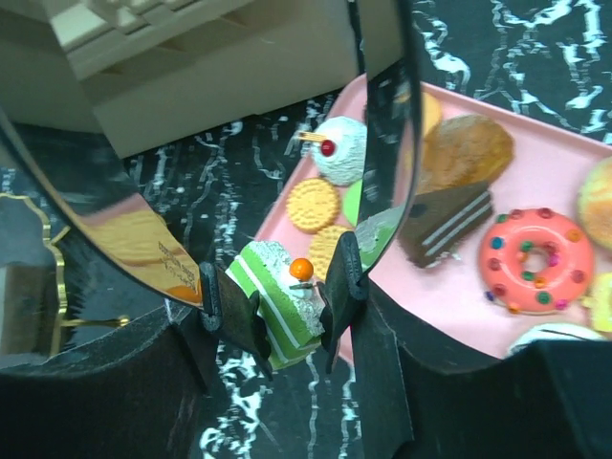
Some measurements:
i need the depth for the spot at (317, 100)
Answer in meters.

0.394 m

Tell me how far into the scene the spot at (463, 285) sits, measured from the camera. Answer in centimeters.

29.6 cm

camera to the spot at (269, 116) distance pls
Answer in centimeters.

41.6 cm

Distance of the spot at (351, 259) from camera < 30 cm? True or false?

true

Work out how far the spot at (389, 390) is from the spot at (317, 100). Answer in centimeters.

34.5 cm

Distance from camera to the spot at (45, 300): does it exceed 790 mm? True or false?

false

